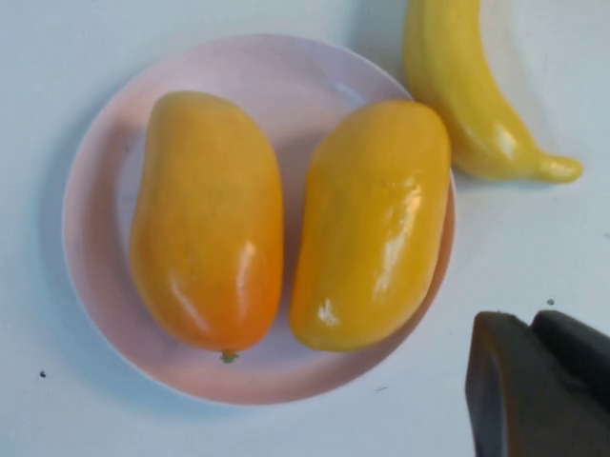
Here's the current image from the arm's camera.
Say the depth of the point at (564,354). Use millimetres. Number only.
92
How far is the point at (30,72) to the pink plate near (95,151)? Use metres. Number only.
0.072
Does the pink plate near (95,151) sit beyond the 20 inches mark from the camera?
no
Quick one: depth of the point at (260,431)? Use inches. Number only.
10.6
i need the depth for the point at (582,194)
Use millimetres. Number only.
304
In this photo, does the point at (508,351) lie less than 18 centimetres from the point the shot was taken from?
yes
